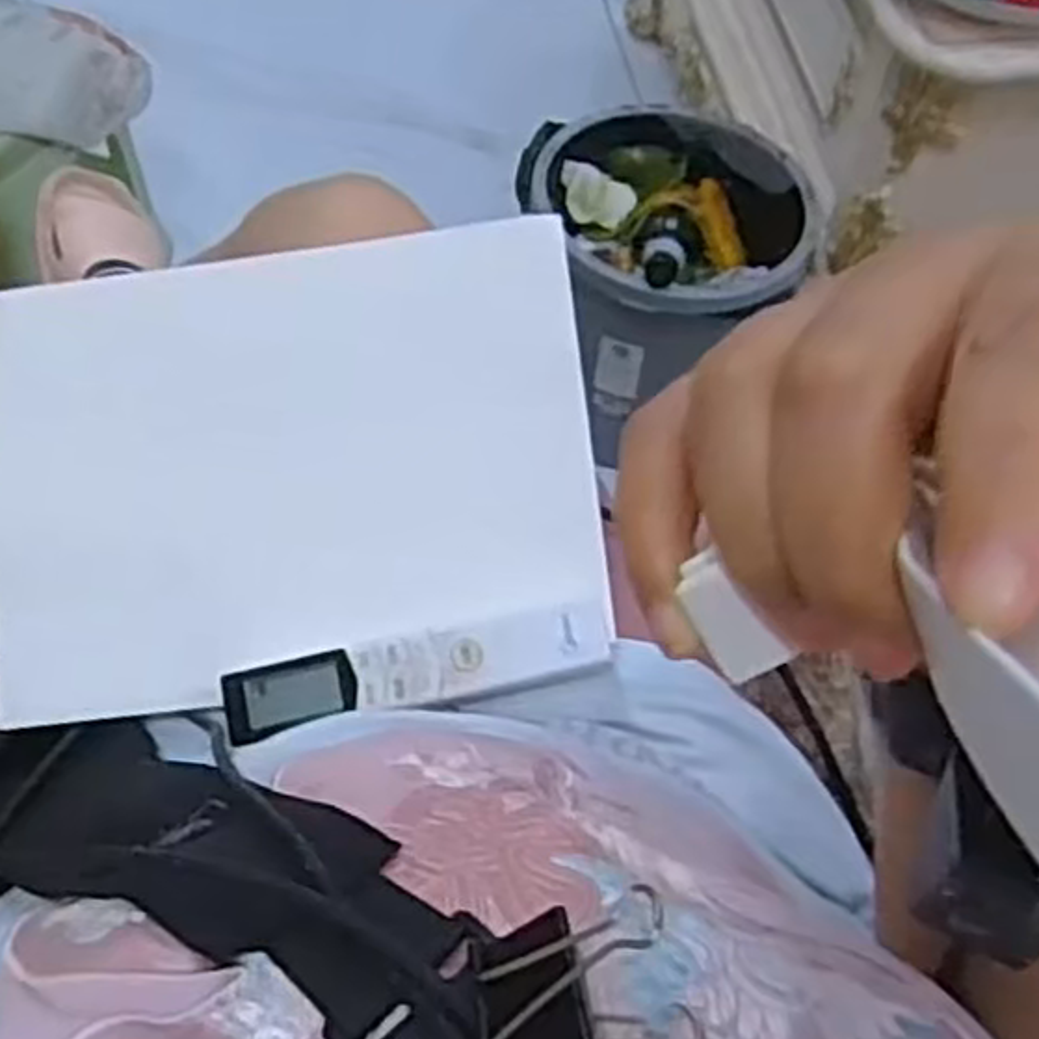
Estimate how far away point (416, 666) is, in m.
0.47
